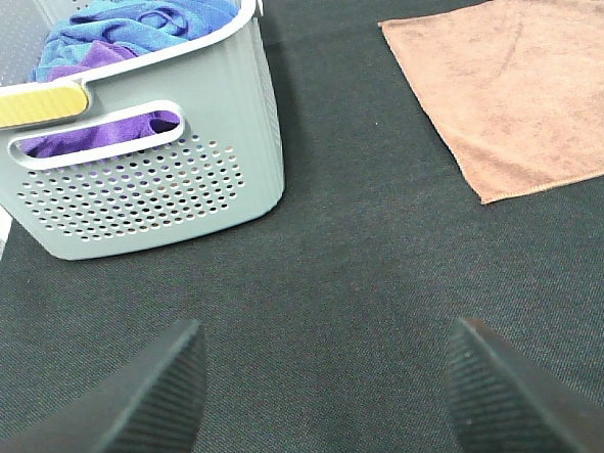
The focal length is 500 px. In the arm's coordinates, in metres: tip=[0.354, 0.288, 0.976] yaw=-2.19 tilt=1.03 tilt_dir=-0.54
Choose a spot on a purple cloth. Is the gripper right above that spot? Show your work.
Purple cloth: at (123, 132)
Where the gripper would land: below the image
Offset right in the image: about -0.174 m
Offset up in the image: about 0.251 m
Image right, in the arm's axes = (cos(yaw), sin(yaw)) = (cos(-2.19), sin(-2.19)) = (-0.580, -0.814)
Image up, in the arm's axes = (-sin(yaw), cos(yaw)) = (0.814, -0.580)
Move = offset right * image right + offset up * image up = -0.174 * (-0.580, -0.814) + 0.251 * (0.814, -0.580) = (0.305, -0.004) m
New position = tip + move = (0.354, 0.288) + (0.305, -0.004) = (0.659, 0.284) m
Length of the move = sqrt(0.305^2 + (-0.004)^2) = 0.305 m
Lined up (within 0.02 m)? 0.305 >= 0.02, so no
